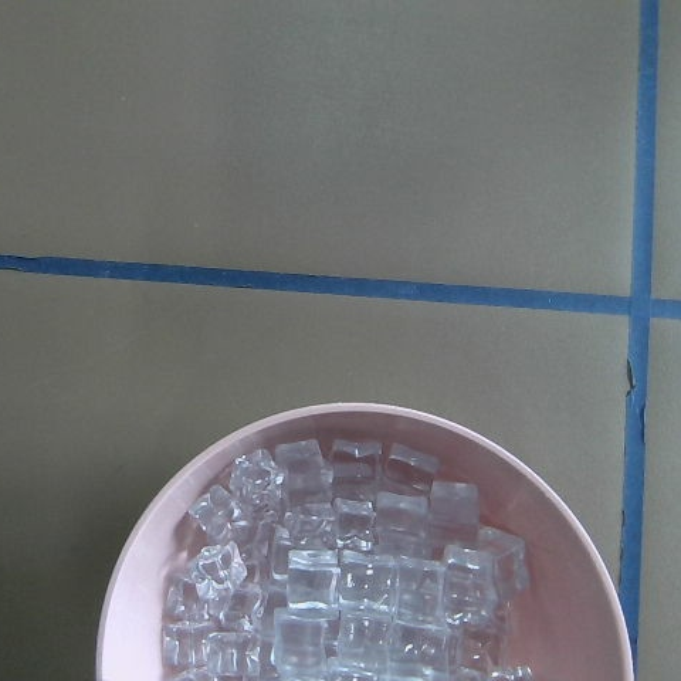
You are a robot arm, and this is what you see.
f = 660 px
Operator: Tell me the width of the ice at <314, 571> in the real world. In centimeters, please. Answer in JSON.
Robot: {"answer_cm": 2.2}
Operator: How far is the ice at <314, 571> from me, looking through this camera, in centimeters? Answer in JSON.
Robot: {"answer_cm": 29.6}
